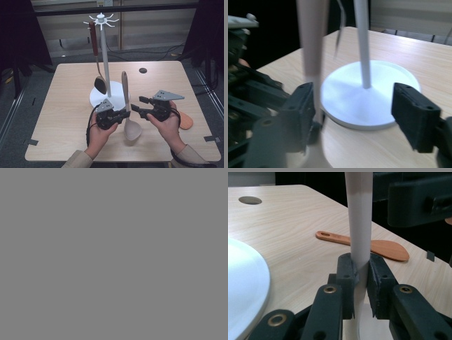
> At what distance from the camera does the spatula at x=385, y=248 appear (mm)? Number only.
354
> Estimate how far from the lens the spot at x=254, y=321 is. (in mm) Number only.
167
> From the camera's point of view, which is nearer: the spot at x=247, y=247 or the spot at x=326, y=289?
spot at x=326, y=289
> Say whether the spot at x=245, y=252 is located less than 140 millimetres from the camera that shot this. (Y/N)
N
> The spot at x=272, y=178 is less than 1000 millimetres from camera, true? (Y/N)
N
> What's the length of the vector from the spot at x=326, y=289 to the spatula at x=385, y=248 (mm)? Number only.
308
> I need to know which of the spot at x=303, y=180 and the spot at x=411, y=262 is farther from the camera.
spot at x=303, y=180
